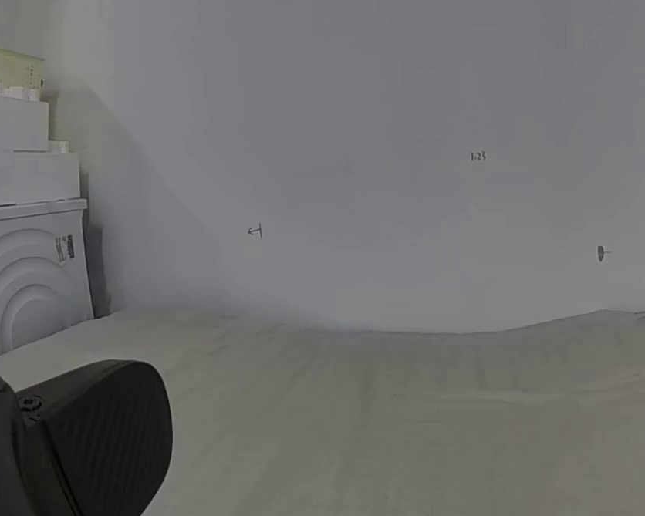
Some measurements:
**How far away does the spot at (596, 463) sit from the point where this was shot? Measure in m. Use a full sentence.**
From the viewpoint of this photo, the spot at (596, 463) is 0.50 metres away.

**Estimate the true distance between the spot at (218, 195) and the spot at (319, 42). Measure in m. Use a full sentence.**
The distance separating the spot at (218, 195) and the spot at (319, 42) is roughly 0.54 metres.

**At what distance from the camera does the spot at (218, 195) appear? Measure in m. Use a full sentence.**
The camera sees the spot at (218, 195) at a depth of 1.31 metres.

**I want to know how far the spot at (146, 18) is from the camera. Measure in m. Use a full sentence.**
The distance from the camera to the spot at (146, 18) is 1.28 metres.

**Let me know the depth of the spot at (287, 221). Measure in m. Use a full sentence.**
In camera coordinates, the spot at (287, 221) has a depth of 1.26 metres.

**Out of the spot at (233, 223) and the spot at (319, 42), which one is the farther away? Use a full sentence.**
Comparing the spot at (233, 223) with the spot at (319, 42), the object at greater depth is the spot at (233, 223).

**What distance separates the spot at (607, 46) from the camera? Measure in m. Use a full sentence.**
The range from the camera to the spot at (607, 46) is 0.90 metres.

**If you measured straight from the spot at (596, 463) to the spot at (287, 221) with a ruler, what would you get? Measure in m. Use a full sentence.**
Measured in 3D, the distance from the spot at (596, 463) to the spot at (287, 221) is 0.98 metres.

